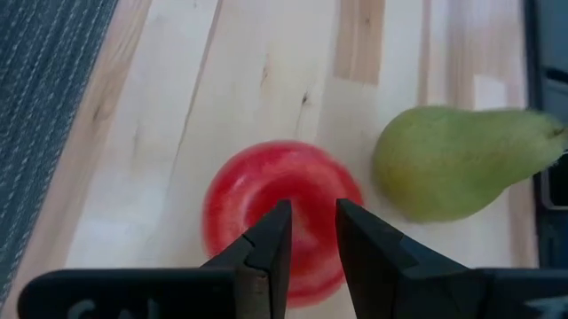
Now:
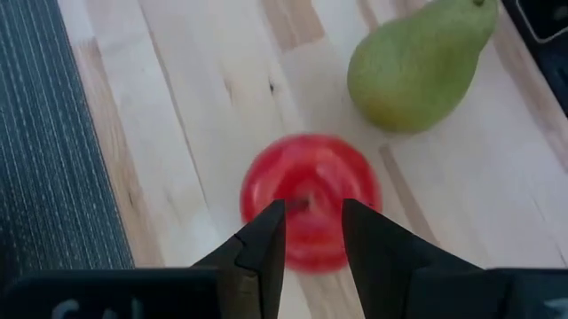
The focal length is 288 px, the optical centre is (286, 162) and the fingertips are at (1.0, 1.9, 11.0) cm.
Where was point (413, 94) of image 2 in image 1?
[441, 180]
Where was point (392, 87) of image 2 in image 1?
[426, 162]
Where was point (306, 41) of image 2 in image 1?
[359, 80]
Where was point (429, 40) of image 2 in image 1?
[488, 140]
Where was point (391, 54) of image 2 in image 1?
[441, 134]
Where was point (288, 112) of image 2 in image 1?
[307, 131]
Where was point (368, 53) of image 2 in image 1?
[417, 122]
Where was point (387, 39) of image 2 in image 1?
[443, 119]
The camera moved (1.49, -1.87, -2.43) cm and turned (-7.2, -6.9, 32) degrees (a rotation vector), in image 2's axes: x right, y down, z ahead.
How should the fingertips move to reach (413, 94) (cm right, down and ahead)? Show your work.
In image 1: (441, 180)
Lens distortion: small
With the camera's turn undone = (441, 180) rotated by (7.2, 6.9, -32) degrees = (465, 42)
Disparity in x = 465 - 413 = 52 px
Pixels from centre = 465 - 286 = 179 px
Depth = (focal length * move right - pixels from centre * move ahead) / disparity = (288 * 1.49 - 179 * (-2.43)) / 52 = (429.12 - (-434.97)) / 52 = 864.09 / 52 = 16.6 cm
Right of the camera = (x - centre x) * depth / focal length = (413 - 286) * 16.6 / 288 = 7.3 cm
Down from the camera = (y - centre y) * depth / focal length = (94 - 162) * 16.6 / 288 = -3.9 cm
Offset = (right, down, depth) - fingertips = (7.3, -3.9, 16.6) - (1.0, 1.9, 11.0) = (6.3, -5.8, 5.6) cm
Between the fingers? no
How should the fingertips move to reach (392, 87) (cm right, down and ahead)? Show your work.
In image 1: (426, 162)
Lens distortion: small
With the camera's turn undone = (426, 162) rotated by (7.2, 6.9, -32) degrees = (440, 35)
Disparity in y = 35 - 87 = -52 px
Pixels from centre = 35 - 162 = -127 px
Depth = (focal length * move down - pixels from centre * move ahead) / disparity = (288 * (-1.87) - (-127) * (-2.43)) / (-52) = (-538.56 - 308.61) / (-52) = -847.17 / (-52) = 16.3 cm
Right of the camera = (x - centre x) * depth / focal length = (392 - 286) * 16.3 / 288 = 6.0 cm
Down from the camera = (y - centre y) * depth / focal length = (87 - 162) * 16.3 / 288 = -4.2 cm
Offset = (right, down, depth) - fingertips = (6.0, -4.2, 16.3) - (1.0, 1.9, 11.0) = (5.0, -6.1, 5.3) cm
Between the fingers? no
